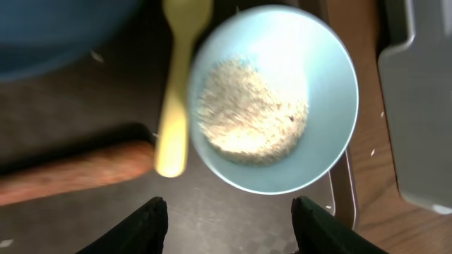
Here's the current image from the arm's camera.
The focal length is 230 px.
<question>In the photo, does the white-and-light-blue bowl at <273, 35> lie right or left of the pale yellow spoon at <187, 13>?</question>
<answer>right</answer>
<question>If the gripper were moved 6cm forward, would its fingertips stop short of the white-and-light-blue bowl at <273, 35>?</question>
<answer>Yep.</answer>
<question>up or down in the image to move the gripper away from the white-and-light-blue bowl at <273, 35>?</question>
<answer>down</answer>
